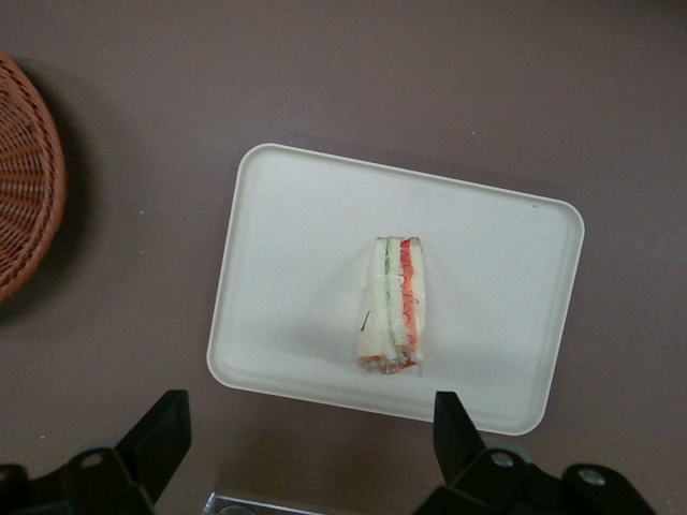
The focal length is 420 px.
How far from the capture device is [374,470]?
0.470 m

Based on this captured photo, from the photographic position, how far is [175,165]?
445mm

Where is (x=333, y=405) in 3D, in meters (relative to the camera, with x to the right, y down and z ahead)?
(-0.015, 0.158, 0.463)

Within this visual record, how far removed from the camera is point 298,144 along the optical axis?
1.466 feet

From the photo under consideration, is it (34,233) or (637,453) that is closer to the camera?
(34,233)

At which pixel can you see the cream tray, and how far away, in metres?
(291, 215), 0.448 metres

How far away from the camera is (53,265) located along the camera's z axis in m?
0.447

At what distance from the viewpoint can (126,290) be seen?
45.1 cm

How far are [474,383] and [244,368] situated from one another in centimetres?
25.7

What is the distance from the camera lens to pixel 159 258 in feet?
1.477

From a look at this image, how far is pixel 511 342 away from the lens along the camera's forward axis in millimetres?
462

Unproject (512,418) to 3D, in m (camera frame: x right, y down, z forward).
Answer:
(0.187, 0.176, 0.467)

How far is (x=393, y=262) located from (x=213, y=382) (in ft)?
0.785

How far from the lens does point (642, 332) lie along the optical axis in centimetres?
46.6

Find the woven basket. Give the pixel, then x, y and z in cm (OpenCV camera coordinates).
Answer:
[22, 182], at (-33.4, -8.3, 42.6)

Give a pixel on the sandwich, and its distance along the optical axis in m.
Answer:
[394, 306], 0.433 m

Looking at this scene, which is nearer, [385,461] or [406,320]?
[406,320]

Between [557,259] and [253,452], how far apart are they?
15.80 inches

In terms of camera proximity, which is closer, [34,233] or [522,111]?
[34,233]

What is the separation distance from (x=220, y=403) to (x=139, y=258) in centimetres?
18.4
